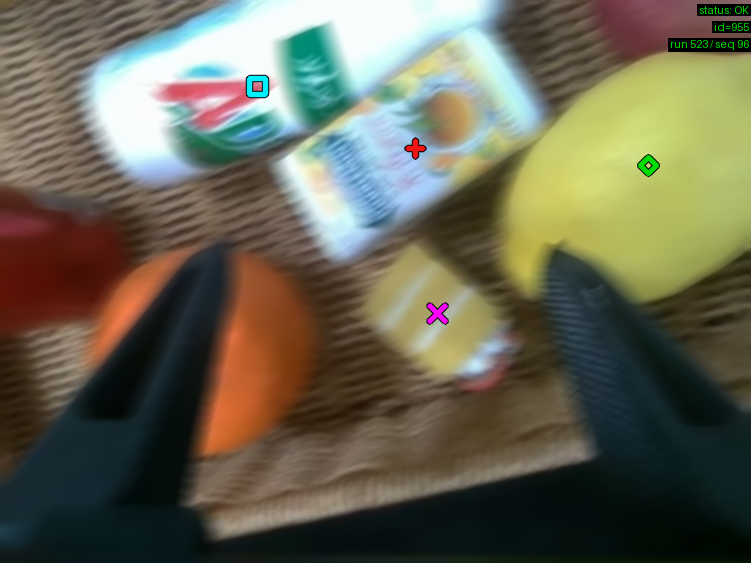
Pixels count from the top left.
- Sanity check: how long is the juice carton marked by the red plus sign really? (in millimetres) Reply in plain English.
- The span of the juice carton marked by the red plus sign along its longest direction is 80 millimeters.
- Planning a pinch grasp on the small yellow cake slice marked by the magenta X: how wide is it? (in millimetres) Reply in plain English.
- Side to side, the width of the small yellow cake slice marked by the magenta X is about 26 millimeters.
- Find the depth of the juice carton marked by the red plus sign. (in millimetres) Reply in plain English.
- Relative to the camera, the juice carton marked by the red plus sign sits at a depth of 161 millimeters.
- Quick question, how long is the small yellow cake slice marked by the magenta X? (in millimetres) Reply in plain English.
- Tip to tip, the small yellow cake slice marked by the magenta X measures about 43 millimeters.
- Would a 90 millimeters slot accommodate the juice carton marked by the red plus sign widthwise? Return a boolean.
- True
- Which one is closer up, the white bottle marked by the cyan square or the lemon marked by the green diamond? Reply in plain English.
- Between the white bottle marked by the cyan square and the lemon marked by the green diamond, the one more in the foreground is the lemon.
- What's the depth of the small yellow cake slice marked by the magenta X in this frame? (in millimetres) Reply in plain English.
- Along the camera's viewing axis, the small yellow cake slice marked by the magenta X is 137 millimeters out.
